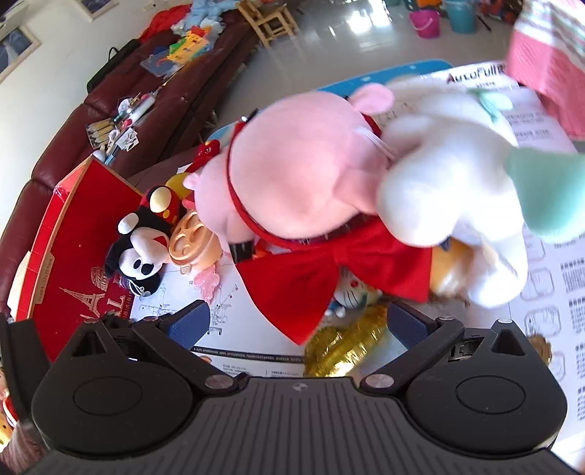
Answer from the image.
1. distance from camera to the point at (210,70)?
Estimated at 159.5 cm.
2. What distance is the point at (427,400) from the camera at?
4.7 cm.
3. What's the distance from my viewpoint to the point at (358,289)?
The depth is 23.3 cm.
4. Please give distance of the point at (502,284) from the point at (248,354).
Roughly 27.7 cm.
